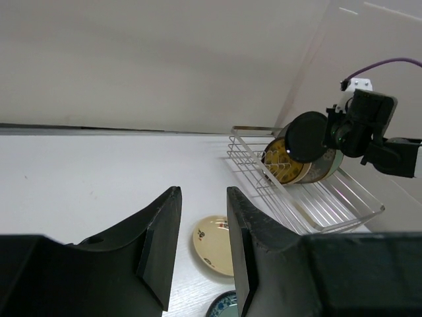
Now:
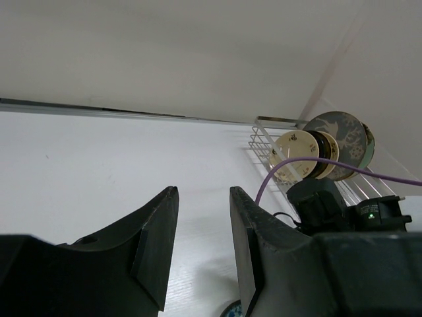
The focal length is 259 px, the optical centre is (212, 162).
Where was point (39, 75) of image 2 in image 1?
[14, 97]
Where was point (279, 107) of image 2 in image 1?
[254, 117]
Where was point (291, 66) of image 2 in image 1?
[261, 77]
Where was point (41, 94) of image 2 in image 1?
[16, 115]
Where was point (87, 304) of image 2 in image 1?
on the gripper
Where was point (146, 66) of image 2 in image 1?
[122, 84]
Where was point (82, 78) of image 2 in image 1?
[59, 99]
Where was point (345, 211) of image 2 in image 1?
moved
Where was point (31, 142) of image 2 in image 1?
[8, 164]
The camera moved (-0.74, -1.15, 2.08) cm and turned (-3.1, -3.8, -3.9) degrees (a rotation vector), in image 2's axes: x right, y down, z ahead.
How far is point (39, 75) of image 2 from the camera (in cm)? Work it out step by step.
Match in image 1: (14, 97)
Lens distortion: small
Without the rotation = (14, 97) rotated by (3.1, 3.8, 3.9) degrees = (42, 73)
Disparity in x = 42 - 39 = 3 px, too small to triangulate
Depth ≈ 61.5 cm
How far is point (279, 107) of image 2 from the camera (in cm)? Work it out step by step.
Match in image 1: (254, 117)
Lens distortion: small
Without the rotation = (254, 117) rotated by (3.1, 3.8, 3.9) degrees = (276, 105)
Disparity in x = 276 - 279 = -3 px, too small to triangulate
Depth ≈ 100.1 cm
